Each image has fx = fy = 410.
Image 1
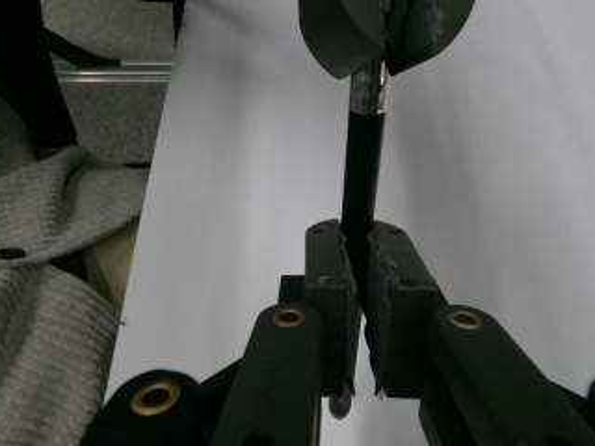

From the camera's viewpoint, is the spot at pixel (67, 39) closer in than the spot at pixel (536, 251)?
no
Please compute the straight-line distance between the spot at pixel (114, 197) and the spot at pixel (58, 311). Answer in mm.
87 mm
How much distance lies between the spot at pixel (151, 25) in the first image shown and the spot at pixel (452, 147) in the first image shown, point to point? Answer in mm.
1214 mm
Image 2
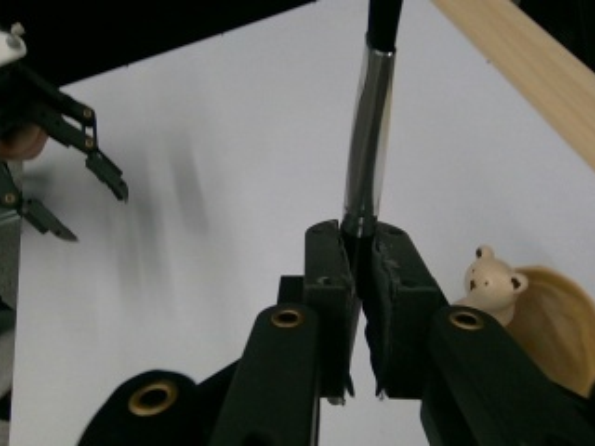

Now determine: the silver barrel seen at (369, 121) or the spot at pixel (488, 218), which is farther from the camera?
the spot at pixel (488, 218)
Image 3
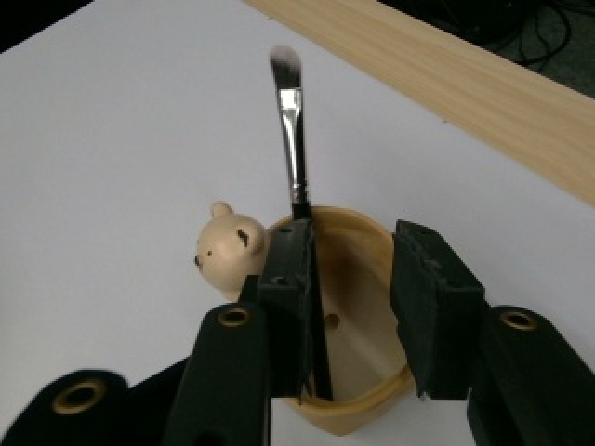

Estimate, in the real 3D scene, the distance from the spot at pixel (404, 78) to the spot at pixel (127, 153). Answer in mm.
233 mm
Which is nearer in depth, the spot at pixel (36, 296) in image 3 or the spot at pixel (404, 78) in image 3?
the spot at pixel (36, 296) in image 3
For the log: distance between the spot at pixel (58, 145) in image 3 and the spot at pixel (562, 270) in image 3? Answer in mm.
377 mm
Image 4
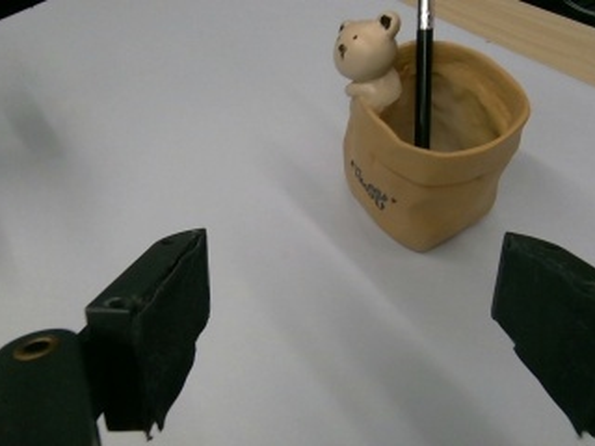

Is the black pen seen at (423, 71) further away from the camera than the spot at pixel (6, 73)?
no
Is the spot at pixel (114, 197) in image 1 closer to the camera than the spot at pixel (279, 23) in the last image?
yes
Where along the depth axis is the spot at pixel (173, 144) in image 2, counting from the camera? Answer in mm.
425 mm
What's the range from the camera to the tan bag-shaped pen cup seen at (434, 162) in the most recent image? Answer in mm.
159 mm
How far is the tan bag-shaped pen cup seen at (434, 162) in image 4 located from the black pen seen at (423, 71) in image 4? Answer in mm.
60 mm
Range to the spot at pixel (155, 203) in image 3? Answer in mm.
287 mm
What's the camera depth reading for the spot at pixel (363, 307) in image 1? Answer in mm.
93 mm
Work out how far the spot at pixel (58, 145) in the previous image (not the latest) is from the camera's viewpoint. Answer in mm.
344 mm
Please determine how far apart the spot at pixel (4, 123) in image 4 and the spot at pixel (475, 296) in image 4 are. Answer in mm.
389 mm
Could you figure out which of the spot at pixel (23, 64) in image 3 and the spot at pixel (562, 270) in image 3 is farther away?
the spot at pixel (23, 64) in image 3
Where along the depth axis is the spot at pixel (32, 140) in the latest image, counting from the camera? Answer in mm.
332 mm
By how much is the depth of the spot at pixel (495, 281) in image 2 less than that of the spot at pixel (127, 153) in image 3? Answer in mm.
128 mm
